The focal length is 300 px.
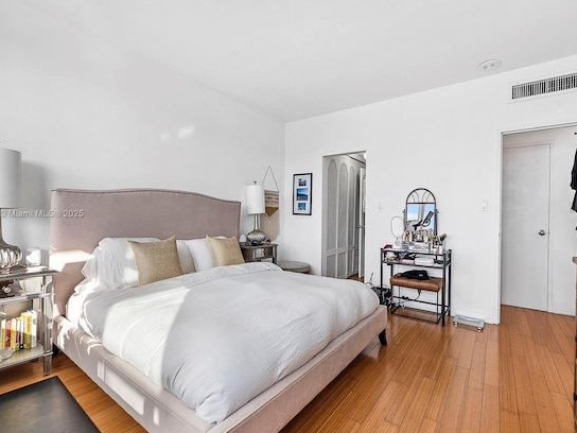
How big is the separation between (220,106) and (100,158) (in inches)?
66.2

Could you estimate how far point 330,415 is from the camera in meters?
1.83

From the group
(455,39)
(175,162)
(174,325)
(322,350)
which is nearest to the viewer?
(174,325)

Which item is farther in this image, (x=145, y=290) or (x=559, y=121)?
(x=559, y=121)

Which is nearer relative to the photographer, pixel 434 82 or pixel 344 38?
pixel 344 38

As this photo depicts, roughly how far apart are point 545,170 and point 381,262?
2331 mm

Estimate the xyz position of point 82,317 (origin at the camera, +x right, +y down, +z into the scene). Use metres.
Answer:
(-1.45, 0.71, 2.13)

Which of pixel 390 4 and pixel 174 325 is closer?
pixel 174 325

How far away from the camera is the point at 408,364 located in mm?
2444

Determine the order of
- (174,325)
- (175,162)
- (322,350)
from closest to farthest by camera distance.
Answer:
1. (174,325)
2. (322,350)
3. (175,162)

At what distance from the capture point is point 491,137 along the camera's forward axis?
3365 millimetres

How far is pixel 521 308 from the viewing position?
12.9 feet

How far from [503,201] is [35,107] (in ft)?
17.3

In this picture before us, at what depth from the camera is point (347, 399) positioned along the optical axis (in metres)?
1.99

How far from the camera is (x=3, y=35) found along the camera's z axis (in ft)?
7.45

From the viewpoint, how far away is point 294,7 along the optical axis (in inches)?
89.7

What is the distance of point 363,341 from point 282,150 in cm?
354

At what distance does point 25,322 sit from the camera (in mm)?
2216

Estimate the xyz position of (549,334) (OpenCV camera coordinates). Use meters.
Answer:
(2.65, 1.20, 3.08)

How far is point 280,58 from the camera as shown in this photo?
306 cm

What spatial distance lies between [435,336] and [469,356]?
420mm

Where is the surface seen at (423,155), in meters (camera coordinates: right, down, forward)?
(1.70, -0.77, 3.81)

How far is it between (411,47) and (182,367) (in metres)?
3.13
